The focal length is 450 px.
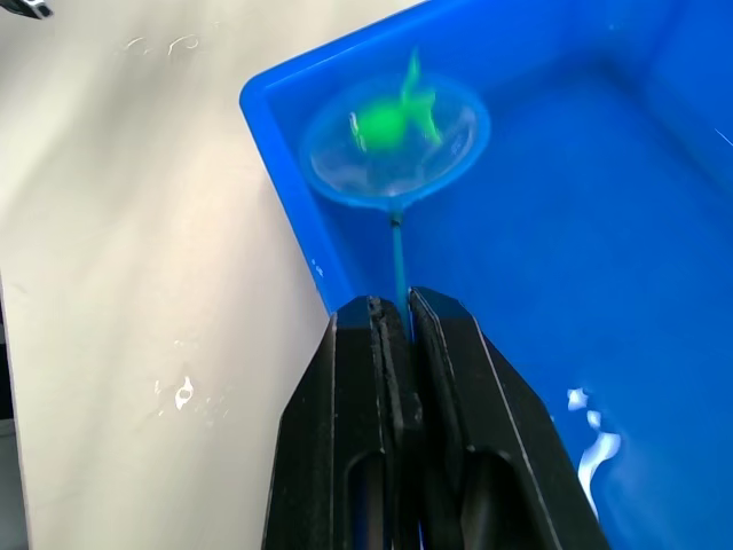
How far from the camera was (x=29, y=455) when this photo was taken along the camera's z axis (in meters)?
0.219

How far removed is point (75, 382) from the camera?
9.11 inches

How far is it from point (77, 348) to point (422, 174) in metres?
0.207

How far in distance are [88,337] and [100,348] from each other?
11 millimetres

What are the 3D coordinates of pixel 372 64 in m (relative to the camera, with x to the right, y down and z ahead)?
(0.003, -0.089, 0.193)

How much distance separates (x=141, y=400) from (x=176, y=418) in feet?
0.077

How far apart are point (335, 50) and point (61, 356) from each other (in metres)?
0.212

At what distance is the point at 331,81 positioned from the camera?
7.54 inches

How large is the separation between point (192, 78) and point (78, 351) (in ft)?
0.662

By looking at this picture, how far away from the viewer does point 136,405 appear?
8.57 inches

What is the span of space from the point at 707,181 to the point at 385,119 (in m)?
0.151

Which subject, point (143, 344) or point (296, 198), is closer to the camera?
point (296, 198)

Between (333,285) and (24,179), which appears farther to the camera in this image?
(24,179)

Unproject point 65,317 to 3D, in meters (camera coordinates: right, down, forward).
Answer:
(-0.170, 0.026, 0.251)

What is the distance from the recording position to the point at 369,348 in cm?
6.8

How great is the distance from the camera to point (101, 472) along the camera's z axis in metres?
0.206

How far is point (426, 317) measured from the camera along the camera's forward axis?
0.247 ft

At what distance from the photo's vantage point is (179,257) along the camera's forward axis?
25.2 cm

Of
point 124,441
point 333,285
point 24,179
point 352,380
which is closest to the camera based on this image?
point 352,380

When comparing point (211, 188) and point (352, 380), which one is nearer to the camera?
point (352, 380)

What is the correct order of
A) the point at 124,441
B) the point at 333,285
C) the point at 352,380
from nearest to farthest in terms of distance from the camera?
the point at 352,380 → the point at 333,285 → the point at 124,441

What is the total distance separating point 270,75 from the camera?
0.605ft

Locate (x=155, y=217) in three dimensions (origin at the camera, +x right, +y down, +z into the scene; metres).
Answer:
(-0.128, -0.033, 0.270)
